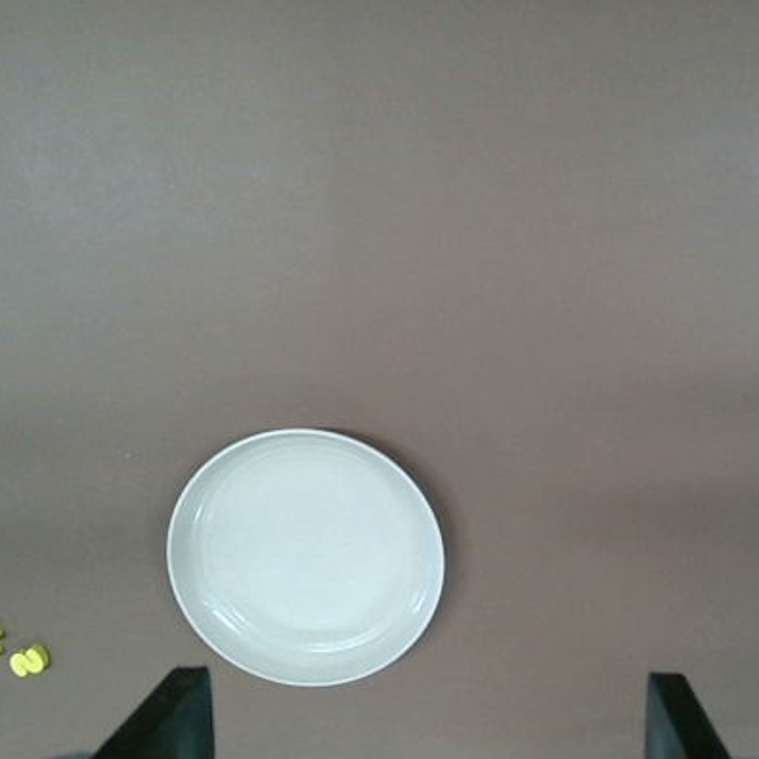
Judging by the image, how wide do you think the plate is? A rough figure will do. 8 inches
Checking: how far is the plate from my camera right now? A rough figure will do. 22 inches
